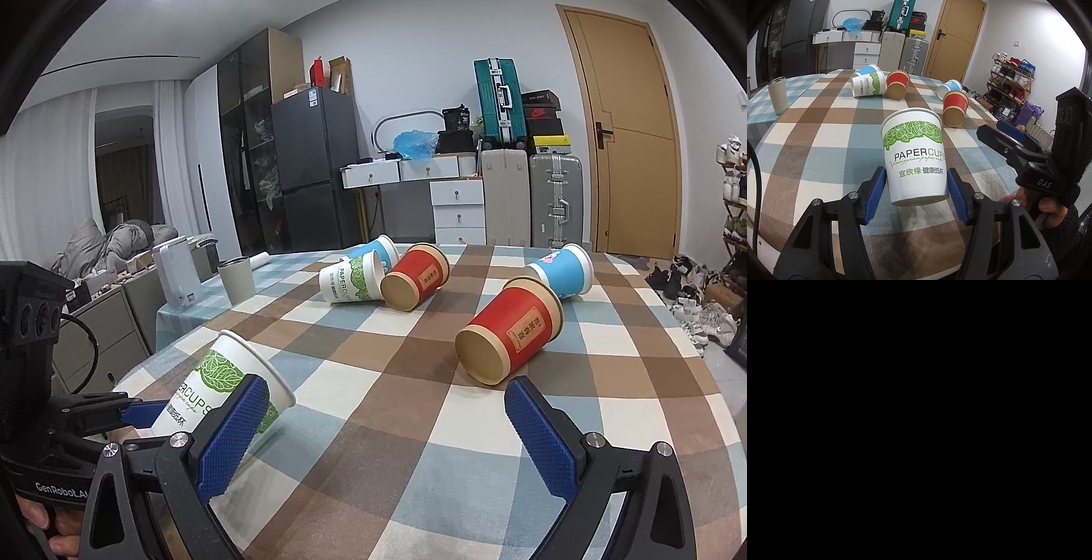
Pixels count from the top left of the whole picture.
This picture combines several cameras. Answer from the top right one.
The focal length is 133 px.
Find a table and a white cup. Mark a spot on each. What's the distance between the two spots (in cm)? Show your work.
Table: at (811, 133), depth ≈ 21.1 cm
White cup: at (915, 154), depth ≈ 11.5 cm
Gap across the image ≈ 21.8 cm
Depth gap = 21.1 - 11.5 = 9.6 cm
Distance = sqrt(gap across the image^2 + depth gap^2) = sqrt(21.8^2 + 9.6^2) = 23.8 cm
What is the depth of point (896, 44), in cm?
194.6
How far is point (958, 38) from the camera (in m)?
2.400
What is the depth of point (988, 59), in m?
2.384
